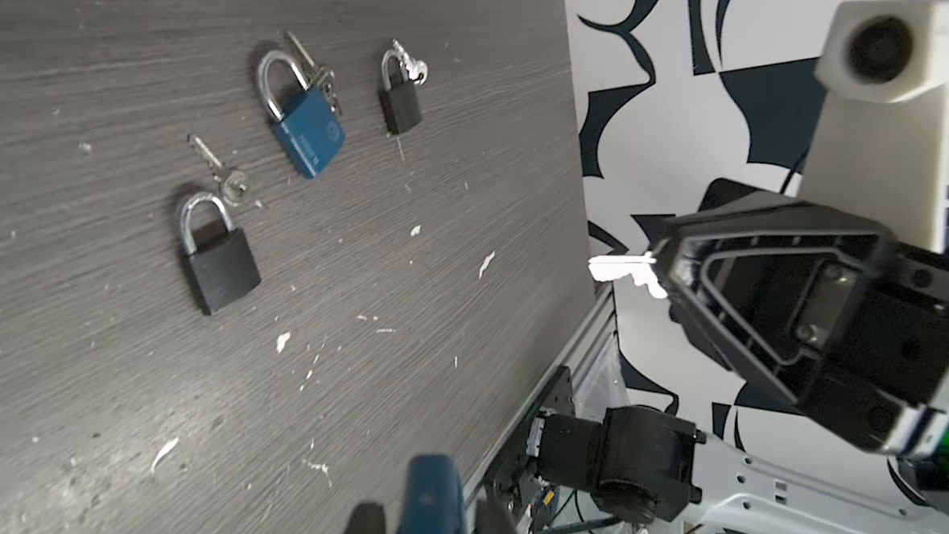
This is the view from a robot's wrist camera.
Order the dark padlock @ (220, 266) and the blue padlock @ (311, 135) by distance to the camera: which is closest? The dark padlock.
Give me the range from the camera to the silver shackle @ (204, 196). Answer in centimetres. About 24.8 cm.
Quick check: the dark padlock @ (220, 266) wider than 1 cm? Yes.
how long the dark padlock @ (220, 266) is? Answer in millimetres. About 51 mm.
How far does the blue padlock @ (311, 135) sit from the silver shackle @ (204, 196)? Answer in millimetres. About 71 mm.
